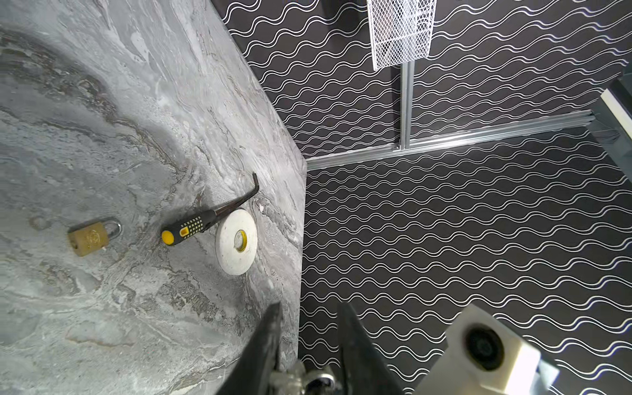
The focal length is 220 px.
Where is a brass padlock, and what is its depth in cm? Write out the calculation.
Location: (91, 237)
Endpoints: (92, 224), (101, 247)
Apparent size = √((101 - 92)² + (247 - 224)²) = 25 px
Real size ≈ 2.4 cm
Depth = focal length × real size / apparent size = 220 × 2.4 / 25 = 21.1 cm
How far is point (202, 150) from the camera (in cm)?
38.6
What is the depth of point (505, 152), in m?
0.727
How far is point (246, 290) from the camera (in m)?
0.458
